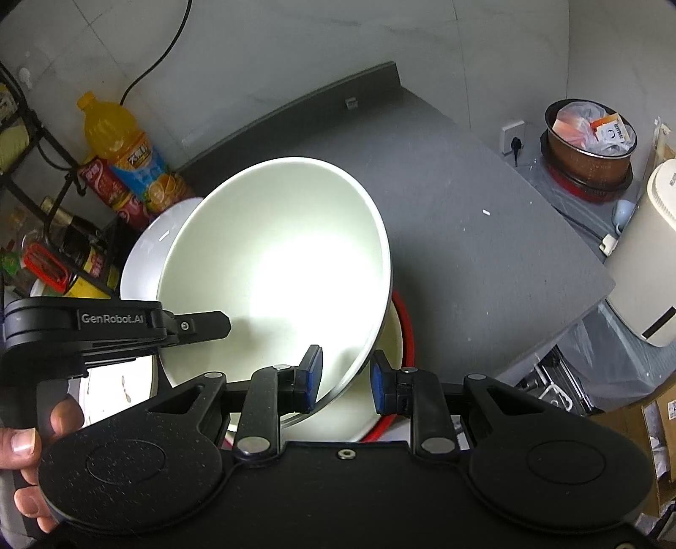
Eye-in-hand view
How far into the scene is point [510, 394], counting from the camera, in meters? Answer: Looks like 0.074 meters.
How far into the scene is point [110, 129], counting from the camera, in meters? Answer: Looks like 0.308 meters.
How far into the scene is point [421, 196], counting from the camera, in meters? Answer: Looks like 0.338 meters.
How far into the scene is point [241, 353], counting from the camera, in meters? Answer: Looks like 0.186 meters.
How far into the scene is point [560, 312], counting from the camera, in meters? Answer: Looks like 0.229 meters.
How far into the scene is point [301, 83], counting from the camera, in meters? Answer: Looks like 0.447 meters.
